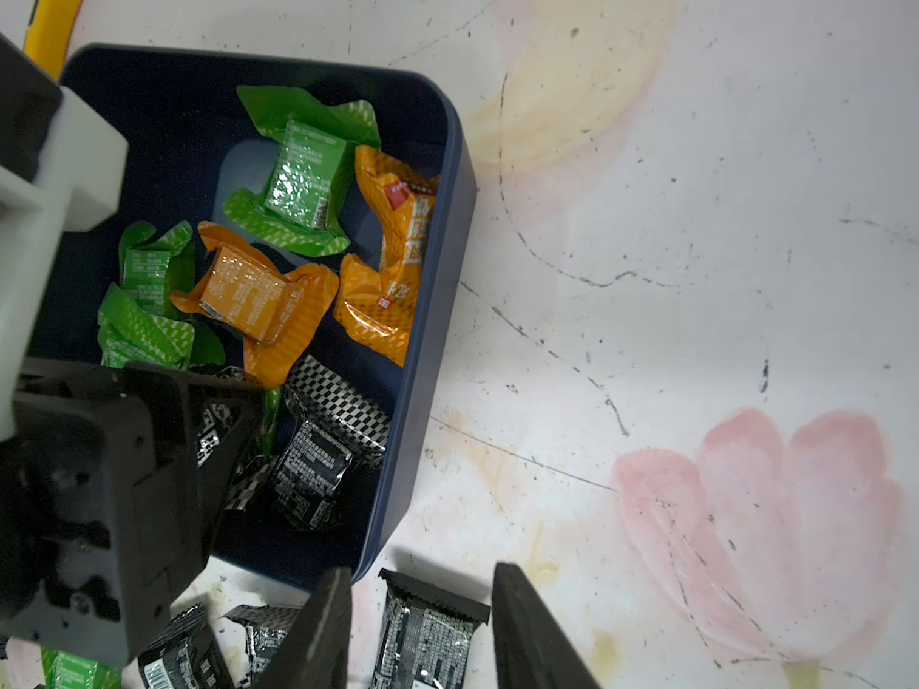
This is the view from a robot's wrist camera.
If the gripper swept sideways toward the green cookie packet at (291, 216), which of its sides, left or right, would the gripper reach last, as seen from the camera?
Left.
Poking the green cookie packet at (291, 216) so it moves toward the image's vertical centre line: left or right side?
Left.
Suppose someone nudged the black packet at (186, 676) closer to the gripper. In the camera's view, would it shift left or right?
Right.
